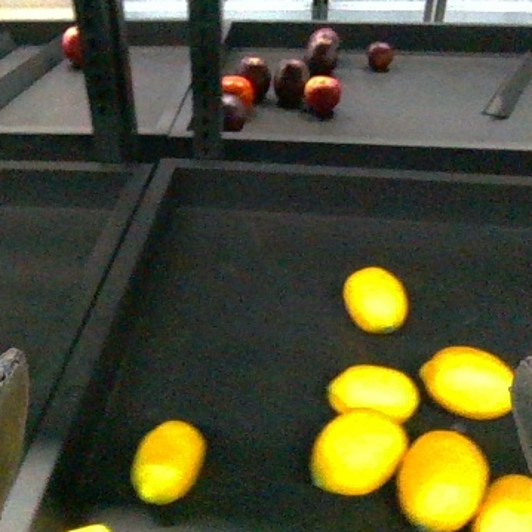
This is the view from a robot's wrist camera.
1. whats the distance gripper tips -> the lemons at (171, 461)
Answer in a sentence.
The lemons at (171, 461) lies roughly 449 mm from the fingertips.
